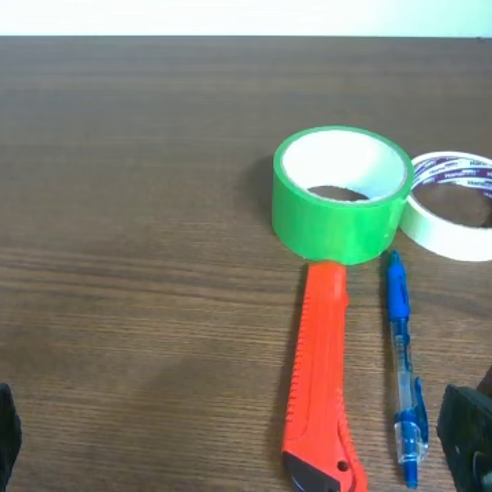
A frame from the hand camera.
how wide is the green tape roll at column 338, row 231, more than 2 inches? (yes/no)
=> yes
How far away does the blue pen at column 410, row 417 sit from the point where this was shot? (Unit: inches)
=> approximately 8.5 inches
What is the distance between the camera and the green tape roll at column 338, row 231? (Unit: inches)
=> approximately 10.7 inches
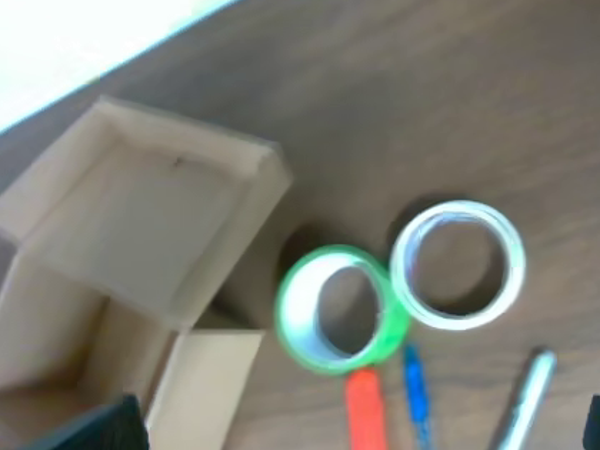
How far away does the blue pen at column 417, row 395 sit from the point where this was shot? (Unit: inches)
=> approximately 13.5 inches
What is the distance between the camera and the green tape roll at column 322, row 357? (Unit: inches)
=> approximately 13.6 inches
